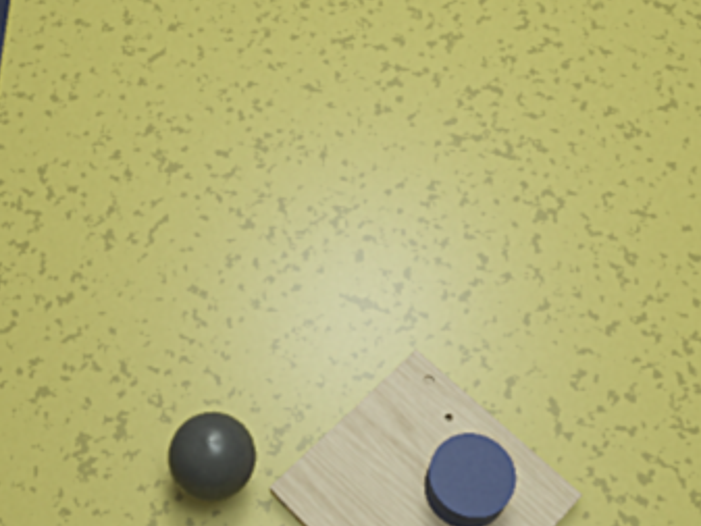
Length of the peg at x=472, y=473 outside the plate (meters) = 0.031 m
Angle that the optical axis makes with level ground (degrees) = 60 degrees
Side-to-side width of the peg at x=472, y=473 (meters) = 0.053 m
